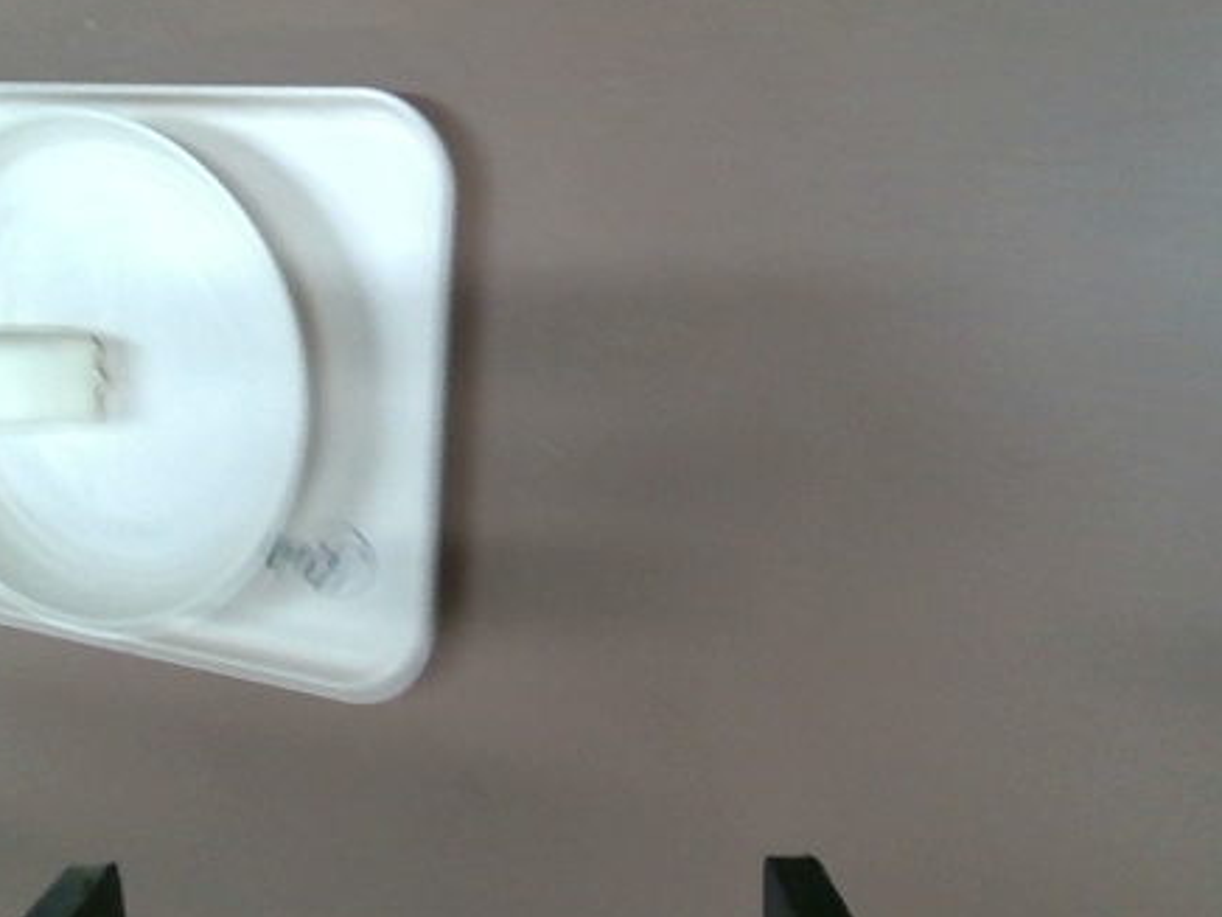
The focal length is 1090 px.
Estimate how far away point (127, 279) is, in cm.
42.7
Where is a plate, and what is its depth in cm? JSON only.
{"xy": [77, 248], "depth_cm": 43.3}
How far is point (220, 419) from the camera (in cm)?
42.4
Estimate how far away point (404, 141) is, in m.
0.375
